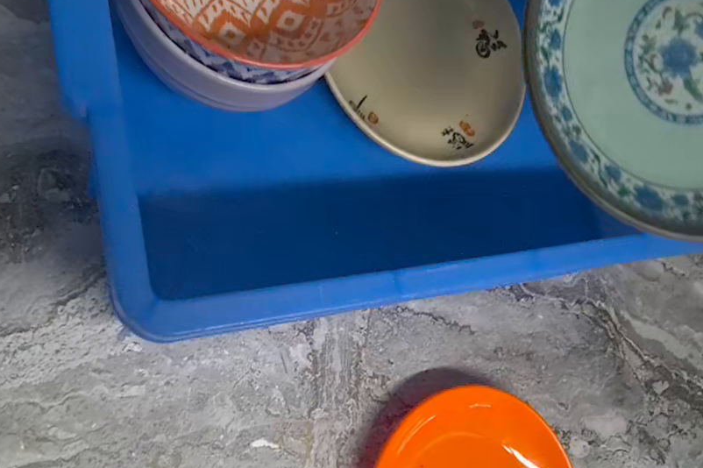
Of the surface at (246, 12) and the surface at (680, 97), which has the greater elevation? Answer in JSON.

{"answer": "surface at (680, 97)"}

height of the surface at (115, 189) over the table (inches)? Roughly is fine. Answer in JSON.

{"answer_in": 4}

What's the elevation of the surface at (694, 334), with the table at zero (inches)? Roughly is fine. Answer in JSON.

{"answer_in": 0}

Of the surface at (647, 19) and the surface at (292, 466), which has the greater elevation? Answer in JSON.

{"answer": "surface at (647, 19)"}

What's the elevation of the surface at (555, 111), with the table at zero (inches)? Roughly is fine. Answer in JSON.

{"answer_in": 5}

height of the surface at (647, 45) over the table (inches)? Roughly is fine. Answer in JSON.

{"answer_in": 6}

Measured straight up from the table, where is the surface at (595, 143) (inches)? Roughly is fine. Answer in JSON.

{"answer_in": 5}

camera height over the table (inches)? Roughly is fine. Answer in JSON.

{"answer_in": 12}

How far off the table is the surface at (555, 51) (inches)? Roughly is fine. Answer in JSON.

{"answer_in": 5}

